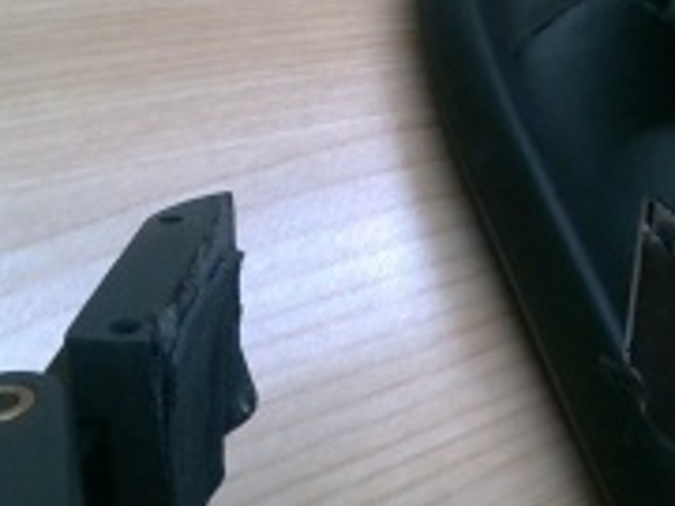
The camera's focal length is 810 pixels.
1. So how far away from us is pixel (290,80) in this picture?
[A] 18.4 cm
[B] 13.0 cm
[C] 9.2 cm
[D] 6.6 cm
[A]
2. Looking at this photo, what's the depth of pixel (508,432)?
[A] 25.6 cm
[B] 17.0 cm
[B]
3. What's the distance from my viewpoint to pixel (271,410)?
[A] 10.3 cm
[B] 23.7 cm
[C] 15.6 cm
[C]
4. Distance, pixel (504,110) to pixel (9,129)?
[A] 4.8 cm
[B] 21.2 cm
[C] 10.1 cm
[C]
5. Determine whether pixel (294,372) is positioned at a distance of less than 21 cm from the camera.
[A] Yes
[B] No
[A]
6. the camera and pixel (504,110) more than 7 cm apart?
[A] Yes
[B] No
[A]
